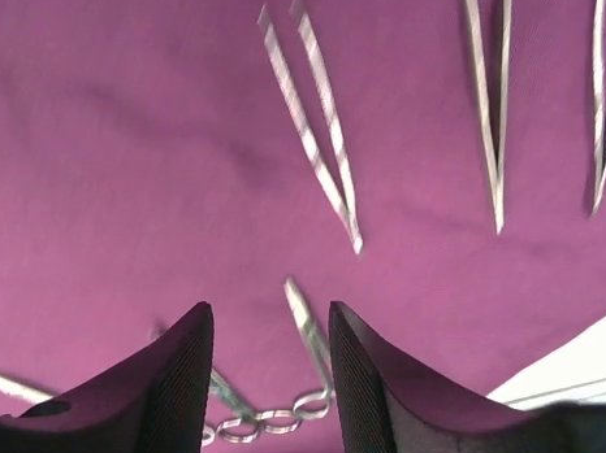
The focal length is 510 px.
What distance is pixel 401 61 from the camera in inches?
5.73

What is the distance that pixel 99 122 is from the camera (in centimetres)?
14.8

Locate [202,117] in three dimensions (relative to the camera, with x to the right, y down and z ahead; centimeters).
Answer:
(-3.0, -3.3, 15.1)

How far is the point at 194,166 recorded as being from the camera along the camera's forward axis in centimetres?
16.3

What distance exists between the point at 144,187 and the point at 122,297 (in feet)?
0.203

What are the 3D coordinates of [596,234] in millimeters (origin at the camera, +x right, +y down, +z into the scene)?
(117, 3, 206)

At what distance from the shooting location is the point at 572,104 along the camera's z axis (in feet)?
0.529

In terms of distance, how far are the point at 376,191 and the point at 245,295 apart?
0.240 ft

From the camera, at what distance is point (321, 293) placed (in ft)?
0.712

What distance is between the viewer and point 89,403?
7.3cm

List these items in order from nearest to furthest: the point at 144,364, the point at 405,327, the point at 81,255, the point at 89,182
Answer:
1. the point at 144,364
2. the point at 89,182
3. the point at 81,255
4. the point at 405,327

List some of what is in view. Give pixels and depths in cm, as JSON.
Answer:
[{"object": "clamps", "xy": [310, 327], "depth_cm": 23.3}]

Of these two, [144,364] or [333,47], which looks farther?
[333,47]

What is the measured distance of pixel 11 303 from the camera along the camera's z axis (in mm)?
201

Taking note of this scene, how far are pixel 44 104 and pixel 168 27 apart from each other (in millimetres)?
44

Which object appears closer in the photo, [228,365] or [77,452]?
[77,452]

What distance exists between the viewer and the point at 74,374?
0.244 meters

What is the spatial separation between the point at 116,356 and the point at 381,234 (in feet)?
0.460
